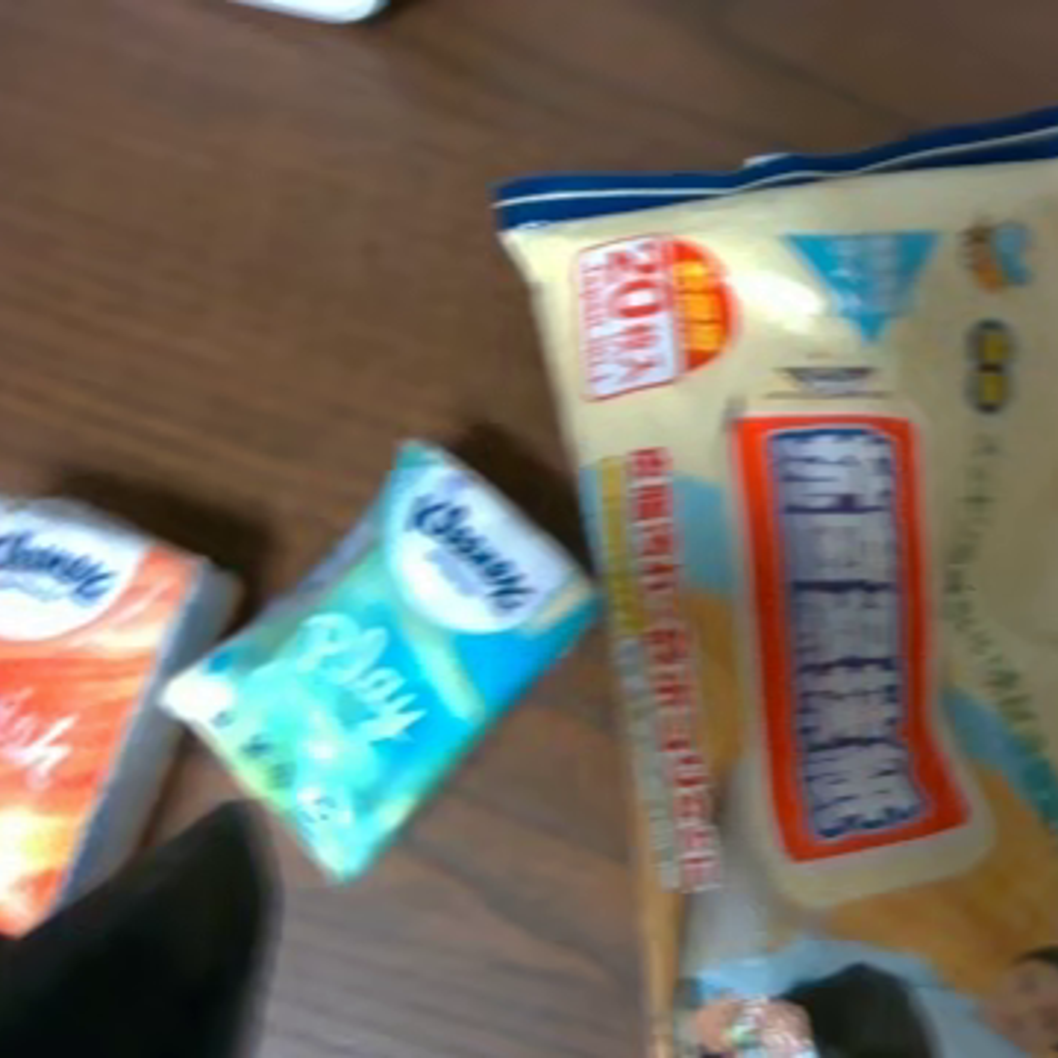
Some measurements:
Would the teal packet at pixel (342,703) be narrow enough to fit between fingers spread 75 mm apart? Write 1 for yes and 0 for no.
1

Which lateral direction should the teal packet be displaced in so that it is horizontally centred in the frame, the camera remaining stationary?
right

